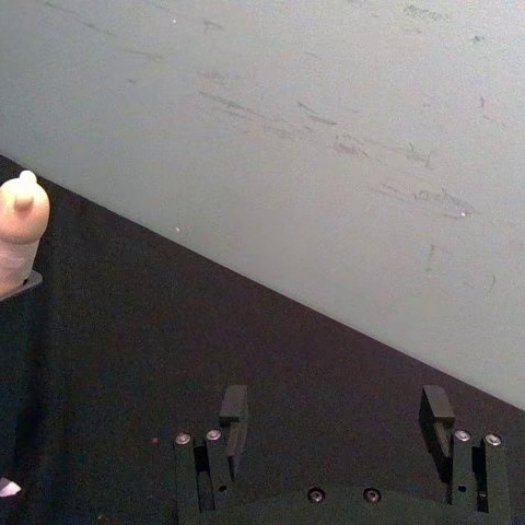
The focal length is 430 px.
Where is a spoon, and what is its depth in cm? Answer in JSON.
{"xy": [11, 235], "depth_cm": 14.0}
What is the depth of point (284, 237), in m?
0.437
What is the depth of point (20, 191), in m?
0.137
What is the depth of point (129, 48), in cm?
41.3
